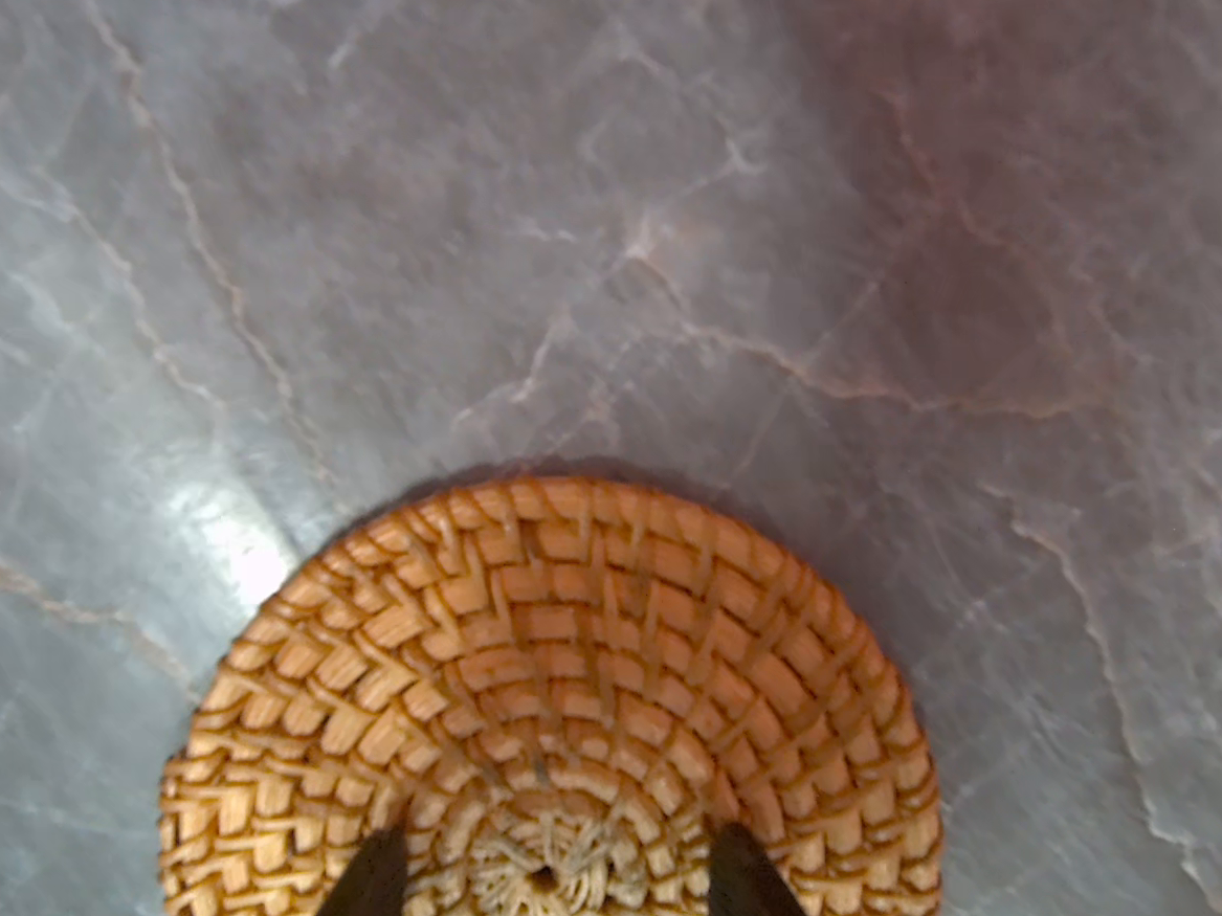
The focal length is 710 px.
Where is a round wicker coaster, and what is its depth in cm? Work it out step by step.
Location: (549, 668)
Opposite edges: (162, 793), (936, 783)
Span in pixels = √((936 - 162)² + (793 - 783)²) = 774 px
Real span ≈ 10.7 cm
Distance = focal length × real span / span in pixels = 710 × 10.7 / 774 = 9.8 cm
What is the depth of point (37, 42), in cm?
8.4
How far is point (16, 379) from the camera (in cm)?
9.1
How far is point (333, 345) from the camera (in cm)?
9.0
